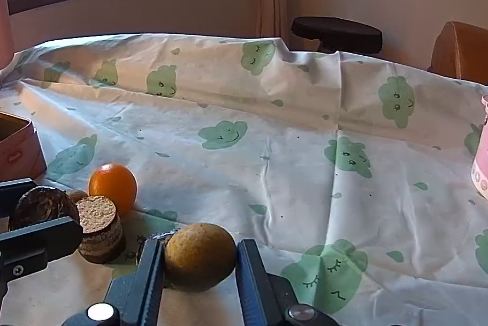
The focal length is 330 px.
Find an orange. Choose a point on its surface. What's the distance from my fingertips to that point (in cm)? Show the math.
Where the fingertips would meet: pixel (199, 254), depth ~ 12.9 cm
Orange: pixel (114, 182), depth ~ 22.0 cm
Forward = object depth - fingertip depth = 22.0 - 12.9 = 9.1 cm
Right of the fingertips ~ -5.8 cm
Down from the fingertips ~ -2.4 cm
Total distance = sqrt(forward**2 + right**2 + down**2) = sqrt(9.1**2 + (-5.8)**2 + (-2.4)**2) = 11.1 cm
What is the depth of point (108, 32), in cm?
140.7
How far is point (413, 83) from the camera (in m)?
0.308
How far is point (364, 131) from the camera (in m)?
0.314
